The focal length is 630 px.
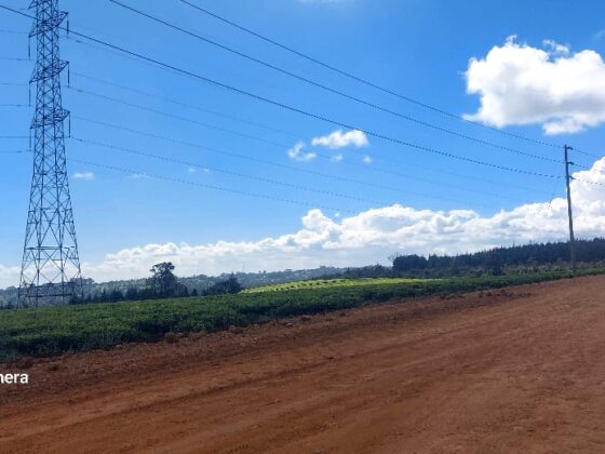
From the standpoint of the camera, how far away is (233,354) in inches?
660

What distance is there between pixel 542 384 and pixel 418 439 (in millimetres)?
4187

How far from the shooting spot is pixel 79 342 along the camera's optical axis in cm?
1844

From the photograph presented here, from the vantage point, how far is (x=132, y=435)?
9252 millimetres

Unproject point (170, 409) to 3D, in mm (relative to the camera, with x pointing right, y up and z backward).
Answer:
(-2266, -3123, -10786)

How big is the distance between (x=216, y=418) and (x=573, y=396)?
6019 millimetres

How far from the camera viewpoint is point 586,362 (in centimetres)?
1347

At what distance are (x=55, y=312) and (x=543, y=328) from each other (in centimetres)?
2193

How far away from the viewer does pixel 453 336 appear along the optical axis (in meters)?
18.3

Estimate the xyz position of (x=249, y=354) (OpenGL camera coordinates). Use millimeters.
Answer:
(-1421, -3385, -16717)

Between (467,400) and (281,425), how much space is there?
3317mm

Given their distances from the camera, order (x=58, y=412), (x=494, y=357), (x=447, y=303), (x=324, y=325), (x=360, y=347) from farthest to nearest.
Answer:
1. (x=447, y=303)
2. (x=324, y=325)
3. (x=360, y=347)
4. (x=494, y=357)
5. (x=58, y=412)

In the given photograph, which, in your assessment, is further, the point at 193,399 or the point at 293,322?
the point at 293,322

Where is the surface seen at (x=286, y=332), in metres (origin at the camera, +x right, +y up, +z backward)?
(-0.52, -3.51, -20.87)

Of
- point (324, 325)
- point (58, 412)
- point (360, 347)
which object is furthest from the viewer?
point (324, 325)

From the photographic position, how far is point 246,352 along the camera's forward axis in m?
16.9

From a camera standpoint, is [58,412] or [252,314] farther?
[252,314]

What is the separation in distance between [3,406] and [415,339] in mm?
10906

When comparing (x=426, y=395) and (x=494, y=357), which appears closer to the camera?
(x=426, y=395)

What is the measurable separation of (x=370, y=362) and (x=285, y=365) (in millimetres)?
1984

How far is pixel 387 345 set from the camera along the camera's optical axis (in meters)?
17.4

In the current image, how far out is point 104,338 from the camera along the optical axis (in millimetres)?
18850

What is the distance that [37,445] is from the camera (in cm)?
890
